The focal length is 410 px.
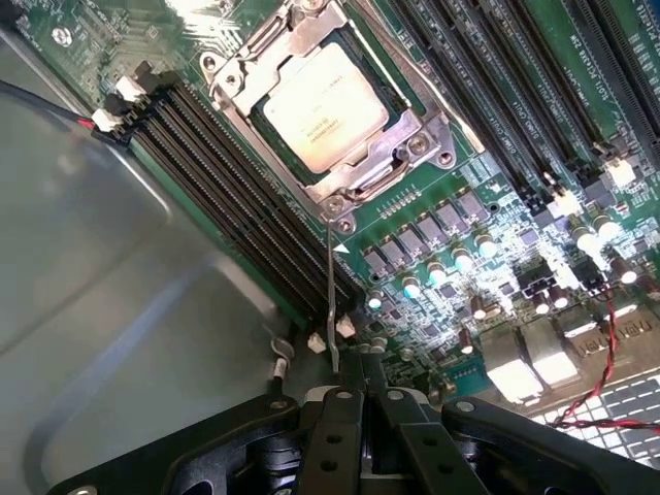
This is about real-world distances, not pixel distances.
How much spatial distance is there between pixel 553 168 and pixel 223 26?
149 millimetres

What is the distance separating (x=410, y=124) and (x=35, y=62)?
174 millimetres

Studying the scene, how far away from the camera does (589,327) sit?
0.187 m

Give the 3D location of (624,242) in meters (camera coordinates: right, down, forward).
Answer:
(0.132, -0.004, 0.180)

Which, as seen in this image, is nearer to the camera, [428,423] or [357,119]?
[428,423]

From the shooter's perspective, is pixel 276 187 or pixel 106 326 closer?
pixel 106 326

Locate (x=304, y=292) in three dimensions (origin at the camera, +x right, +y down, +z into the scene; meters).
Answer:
(-0.013, 0.022, 0.222)

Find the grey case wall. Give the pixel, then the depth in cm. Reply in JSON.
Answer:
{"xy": [114, 278], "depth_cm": 16.2}

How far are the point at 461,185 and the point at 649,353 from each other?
0.109 metres

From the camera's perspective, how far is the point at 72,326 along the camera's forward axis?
13.9cm

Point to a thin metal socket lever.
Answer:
(330, 299)

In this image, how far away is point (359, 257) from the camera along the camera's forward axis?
208mm

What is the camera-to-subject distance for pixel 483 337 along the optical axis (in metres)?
0.216

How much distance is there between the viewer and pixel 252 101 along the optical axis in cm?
17.2

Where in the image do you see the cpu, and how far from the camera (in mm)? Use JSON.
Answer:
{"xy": [325, 107], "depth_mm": 168}

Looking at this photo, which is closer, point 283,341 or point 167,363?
point 167,363

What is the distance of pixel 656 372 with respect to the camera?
0.167 m

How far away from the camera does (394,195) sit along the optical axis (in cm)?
18.9

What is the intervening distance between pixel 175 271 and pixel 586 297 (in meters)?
0.197

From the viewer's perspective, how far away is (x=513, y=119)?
162mm
